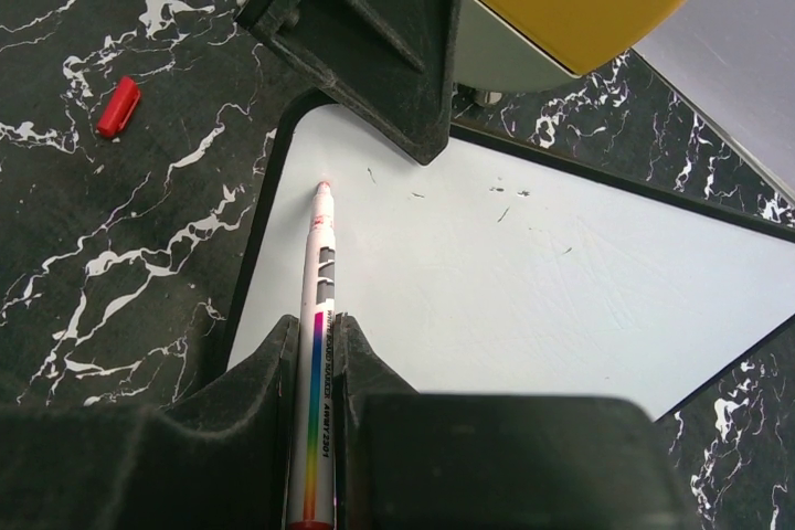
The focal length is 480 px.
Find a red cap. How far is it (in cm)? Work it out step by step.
Pixel: (125, 98)
Endpoints: (105, 137), (133, 82)
Size in pixels = √((133 − 105)² + (137 − 82)²) = 62 px
Physical size ≈ 4.3 cm
Distance from the camera = focal length × physical size / size in pixels = 480 × 4.3 / 62 = 33.3 cm
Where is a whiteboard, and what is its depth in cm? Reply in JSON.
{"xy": [534, 282], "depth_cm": 23.5}
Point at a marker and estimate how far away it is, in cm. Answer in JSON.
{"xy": [310, 510], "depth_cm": 9.5}
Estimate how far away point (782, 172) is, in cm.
55.9
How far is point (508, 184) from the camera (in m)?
0.198
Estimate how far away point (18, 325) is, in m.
0.281
